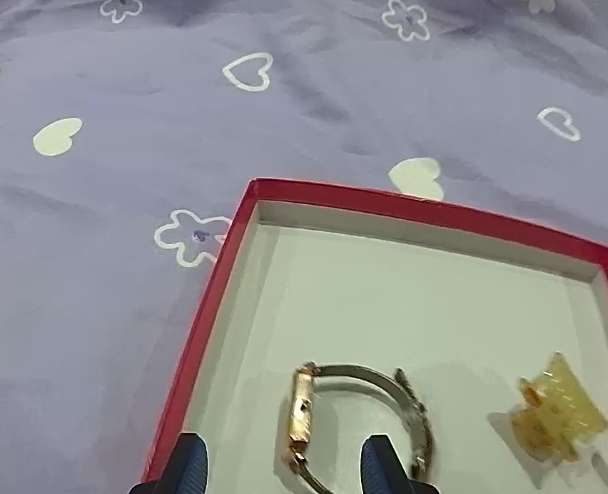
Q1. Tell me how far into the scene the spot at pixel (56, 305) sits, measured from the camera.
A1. around 18.8 cm

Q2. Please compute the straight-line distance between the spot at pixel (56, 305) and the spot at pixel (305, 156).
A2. around 16.6 cm

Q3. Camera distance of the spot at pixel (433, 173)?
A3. around 27.9 cm

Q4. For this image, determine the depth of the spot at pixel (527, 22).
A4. around 33.1 cm

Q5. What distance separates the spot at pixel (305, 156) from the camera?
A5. around 27.1 cm

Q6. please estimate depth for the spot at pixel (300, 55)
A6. around 30.9 cm

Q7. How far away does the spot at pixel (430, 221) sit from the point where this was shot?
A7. around 22.9 cm

